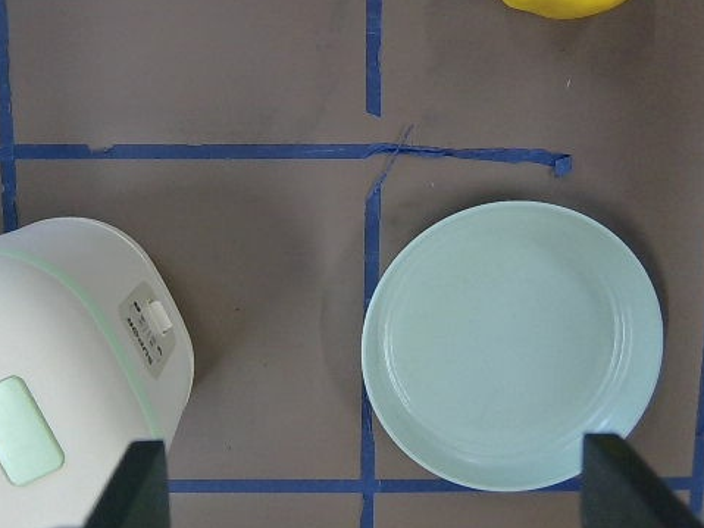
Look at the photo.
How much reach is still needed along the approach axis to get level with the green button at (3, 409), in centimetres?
12.1
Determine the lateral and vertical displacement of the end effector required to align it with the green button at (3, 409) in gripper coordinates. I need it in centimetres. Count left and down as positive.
(14.4, 3.8)
